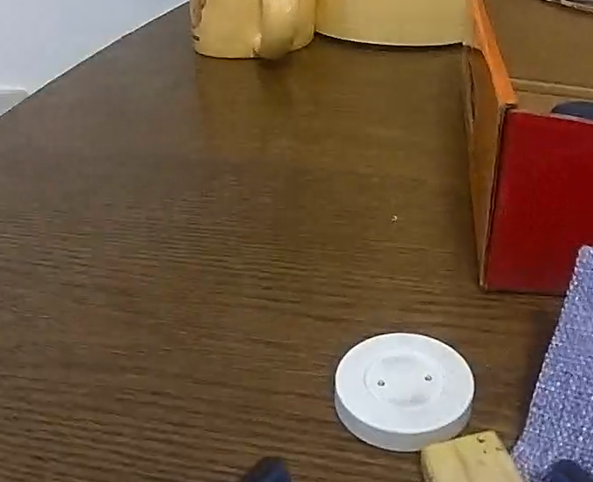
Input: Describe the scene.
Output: A dark brown wooden table holds a white round disc with two small holes or dots, next to a yellowish block and a bluish-purple woven cloth. An open red and orange cardboard box stands at the right, and yellow objects, one with a handle, sit at the back. A pale wall is visible at the top left.
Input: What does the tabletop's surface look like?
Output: It has a streaky, dark brown wood grain.
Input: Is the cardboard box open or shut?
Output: Open at the top
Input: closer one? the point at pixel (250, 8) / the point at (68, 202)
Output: Closer: the point at (68, 202)
